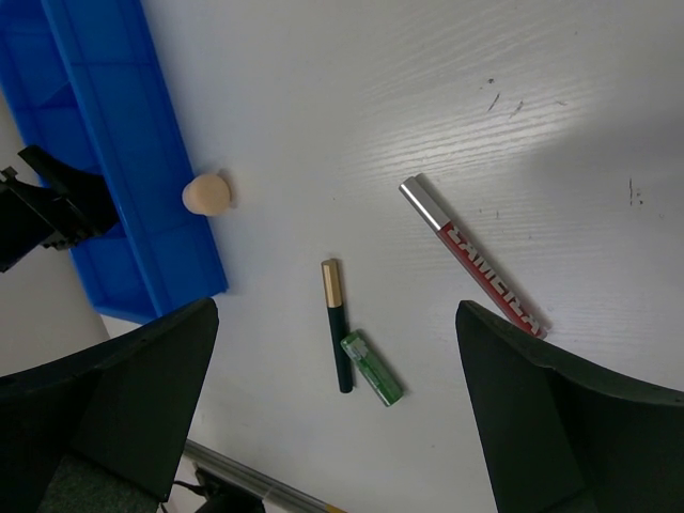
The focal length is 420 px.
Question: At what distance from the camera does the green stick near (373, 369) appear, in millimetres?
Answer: It's about 355 mm away.

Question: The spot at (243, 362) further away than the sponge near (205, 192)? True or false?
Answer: True

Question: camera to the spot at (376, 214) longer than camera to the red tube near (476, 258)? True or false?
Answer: True

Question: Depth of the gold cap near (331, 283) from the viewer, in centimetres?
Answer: That's 35.4 cm.

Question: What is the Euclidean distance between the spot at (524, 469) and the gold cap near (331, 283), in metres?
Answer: It's about 0.270 m.

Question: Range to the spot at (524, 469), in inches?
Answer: Around 3.5 in.

